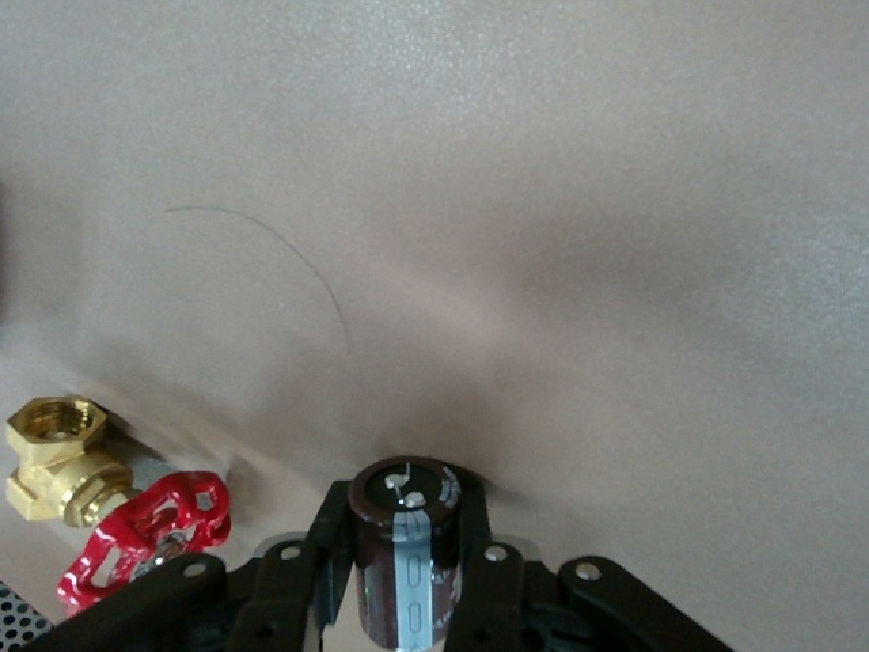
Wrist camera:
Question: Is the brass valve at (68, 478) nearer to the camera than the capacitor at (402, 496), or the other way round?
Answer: The capacitor is the nearer one.

